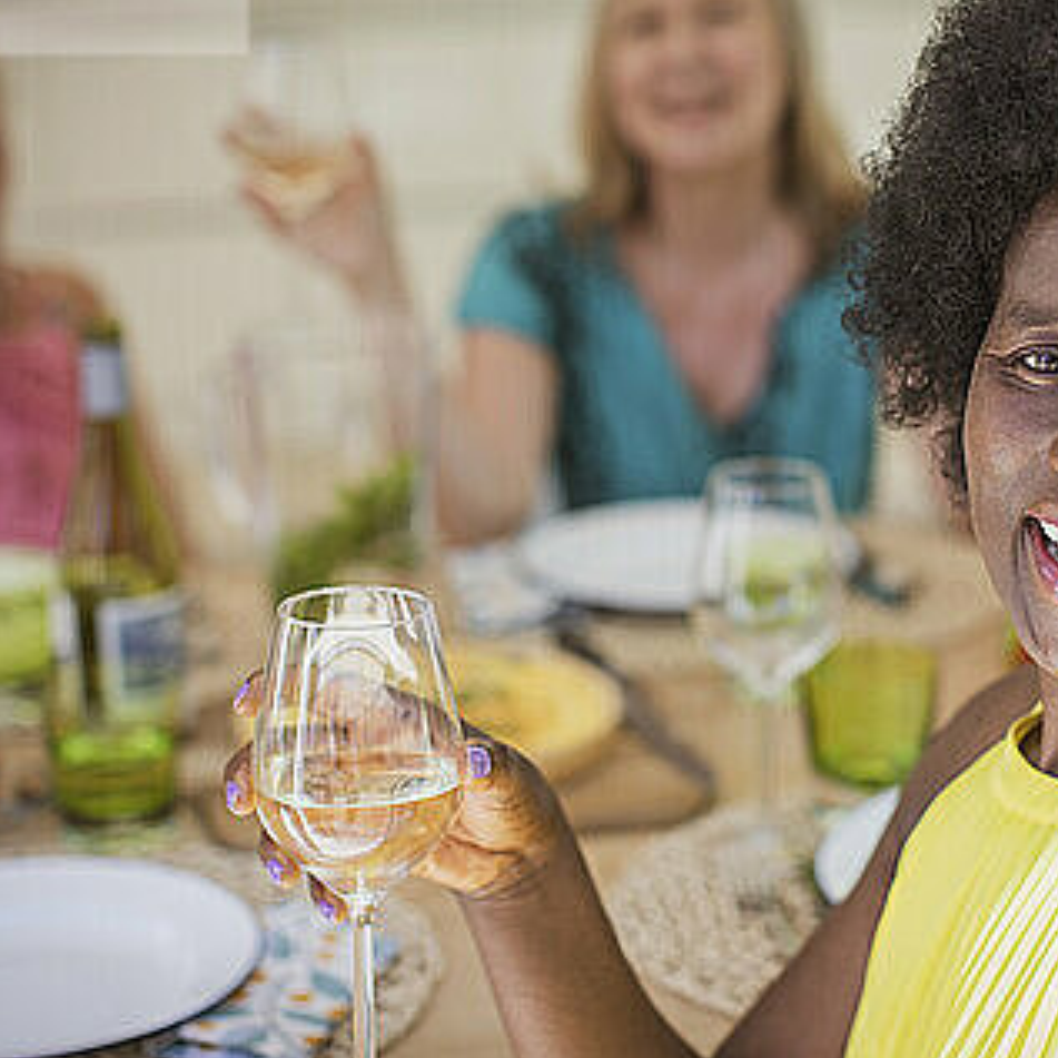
Tell me the actual length of the wine glass near (769, 585).
A) 0.21 m
B) 0.36 m
C) 0.12 m
D) 0.64 m
Answer: A
How wide does the wine glass near (769, 585) measure?
A) 0.15 m
B) 0.08 m
Answer: B
How much is the width of the wine bottle near (115, 619)?
A) 0.07 m
B) 0.10 m
Answer: A
Estimate depth: the napkin near (278, 999).
A) 1.09 m
B) 1.72 m
Answer: B
Give the true size of the wine bottle near (115, 619) along its longest axis.
A) 0.19 m
B) 0.49 m
C) 0.30 m
Answer: C
